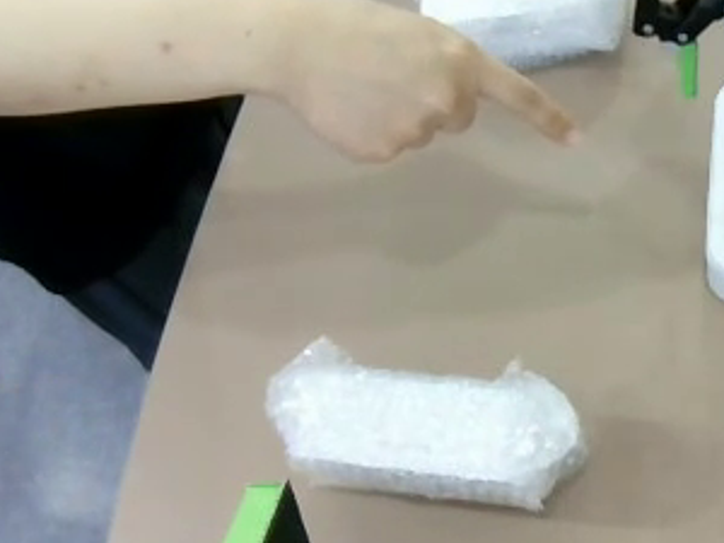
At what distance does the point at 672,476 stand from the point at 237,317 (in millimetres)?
312

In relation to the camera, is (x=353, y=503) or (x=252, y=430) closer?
(x=353, y=503)

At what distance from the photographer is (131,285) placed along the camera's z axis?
2.818 ft

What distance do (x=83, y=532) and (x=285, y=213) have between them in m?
1.322

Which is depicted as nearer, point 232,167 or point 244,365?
point 244,365

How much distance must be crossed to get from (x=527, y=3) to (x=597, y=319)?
22.1cm

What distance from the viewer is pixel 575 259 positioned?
543 millimetres

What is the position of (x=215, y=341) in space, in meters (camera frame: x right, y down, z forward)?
(-0.104, 0.049, 0.613)

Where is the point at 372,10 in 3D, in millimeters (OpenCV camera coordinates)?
(3, -134, 442)

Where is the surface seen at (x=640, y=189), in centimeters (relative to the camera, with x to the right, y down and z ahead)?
(18.0, -5.3, 54.7)

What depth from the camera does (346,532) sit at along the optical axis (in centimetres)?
52.0

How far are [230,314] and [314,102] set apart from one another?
0.709 ft

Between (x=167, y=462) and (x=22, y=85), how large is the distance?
0.876 feet

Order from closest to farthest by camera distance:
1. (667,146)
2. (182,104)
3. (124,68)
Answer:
1. (124,68)
2. (667,146)
3. (182,104)

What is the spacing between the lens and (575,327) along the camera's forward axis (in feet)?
1.718

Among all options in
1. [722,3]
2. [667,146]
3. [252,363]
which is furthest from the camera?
[252,363]

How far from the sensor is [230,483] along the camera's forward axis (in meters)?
0.562

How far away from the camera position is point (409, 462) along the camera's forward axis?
1.456ft

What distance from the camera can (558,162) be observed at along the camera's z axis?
577 millimetres

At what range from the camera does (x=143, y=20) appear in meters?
0.442

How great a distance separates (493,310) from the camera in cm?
54.9

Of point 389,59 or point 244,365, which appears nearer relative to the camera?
point 389,59

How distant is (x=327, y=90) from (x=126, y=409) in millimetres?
1482
